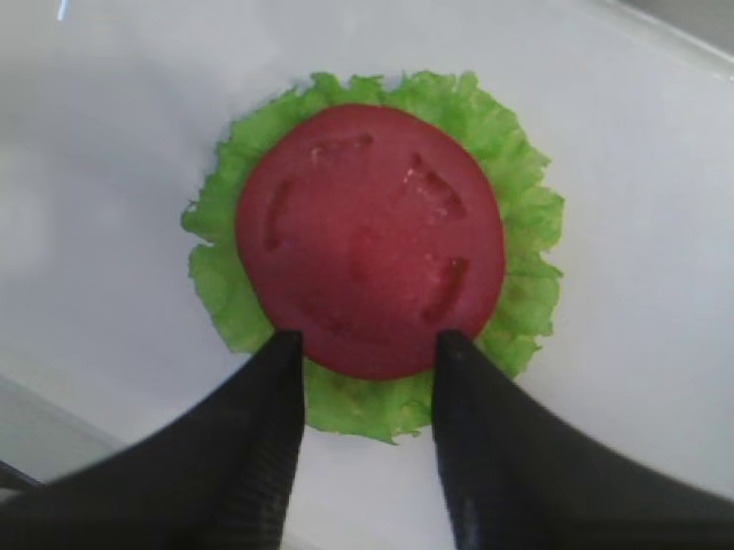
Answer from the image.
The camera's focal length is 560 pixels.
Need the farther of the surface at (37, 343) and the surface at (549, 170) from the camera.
The surface at (37, 343).

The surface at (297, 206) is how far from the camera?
169mm.

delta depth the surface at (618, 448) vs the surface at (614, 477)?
137mm.

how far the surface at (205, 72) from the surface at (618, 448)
197mm.

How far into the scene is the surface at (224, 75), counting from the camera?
194mm.

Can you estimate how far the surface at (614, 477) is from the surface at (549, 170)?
137mm.

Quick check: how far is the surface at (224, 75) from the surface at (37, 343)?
132mm.

